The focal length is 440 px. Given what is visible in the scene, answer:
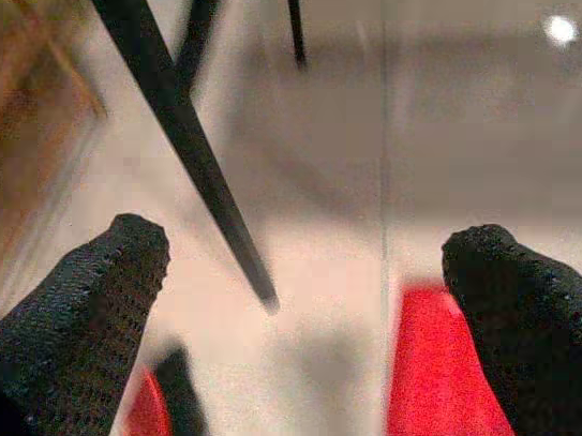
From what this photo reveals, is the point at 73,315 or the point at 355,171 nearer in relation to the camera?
the point at 73,315

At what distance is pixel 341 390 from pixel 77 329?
68.9 centimetres

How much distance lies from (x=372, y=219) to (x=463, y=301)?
73.3cm

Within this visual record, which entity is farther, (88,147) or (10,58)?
(88,147)

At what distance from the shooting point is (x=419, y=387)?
2.239 ft

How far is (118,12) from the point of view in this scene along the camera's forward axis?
0.846ft

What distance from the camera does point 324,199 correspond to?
853mm

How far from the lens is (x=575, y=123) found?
33.89 inches

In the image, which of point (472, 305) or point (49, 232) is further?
point (49, 232)

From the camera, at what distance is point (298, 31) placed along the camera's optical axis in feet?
3.081

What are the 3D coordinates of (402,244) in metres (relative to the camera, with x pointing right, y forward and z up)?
(0.201, 0.793, -0.047)

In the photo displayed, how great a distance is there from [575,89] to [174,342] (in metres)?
0.930

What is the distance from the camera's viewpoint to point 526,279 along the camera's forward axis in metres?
0.076

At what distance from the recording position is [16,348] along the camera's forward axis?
2.32 inches

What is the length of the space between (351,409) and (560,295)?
673mm

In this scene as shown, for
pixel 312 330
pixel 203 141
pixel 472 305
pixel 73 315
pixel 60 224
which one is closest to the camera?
pixel 73 315

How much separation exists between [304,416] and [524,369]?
0.668m

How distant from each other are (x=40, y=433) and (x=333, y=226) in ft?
2.548

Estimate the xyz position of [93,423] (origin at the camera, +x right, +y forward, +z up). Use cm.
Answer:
(-3.2, 7.0, -3.3)

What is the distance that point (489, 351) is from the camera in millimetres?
89

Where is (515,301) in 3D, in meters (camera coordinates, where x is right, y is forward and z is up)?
(0.040, 0.080, -0.015)

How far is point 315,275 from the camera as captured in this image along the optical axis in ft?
2.579

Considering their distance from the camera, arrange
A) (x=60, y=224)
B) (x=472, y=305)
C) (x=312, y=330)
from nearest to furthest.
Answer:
(x=472, y=305) → (x=312, y=330) → (x=60, y=224)
